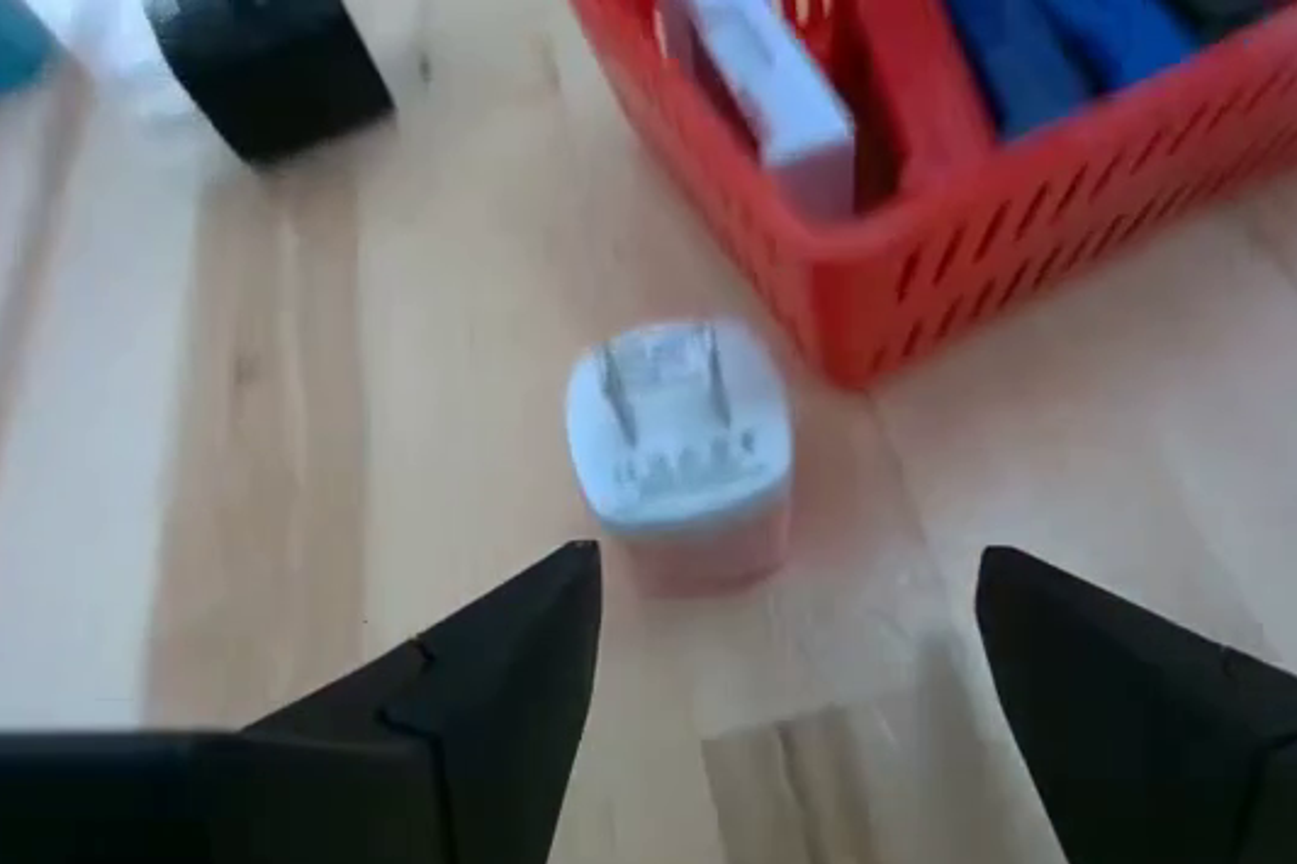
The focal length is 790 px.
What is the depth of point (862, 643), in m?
0.125
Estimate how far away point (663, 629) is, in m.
0.129
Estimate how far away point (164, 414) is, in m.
0.158
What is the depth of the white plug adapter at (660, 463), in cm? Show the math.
Real span ≈ 2.9 cm
Endpoints: (578, 477), (794, 441)
Span in the image = √((794 - 578)² + (477 - 441)²) = 219 px
Distance = focal length × real span / span in the image = 790 × 2.9 / 219 = 10.5 cm
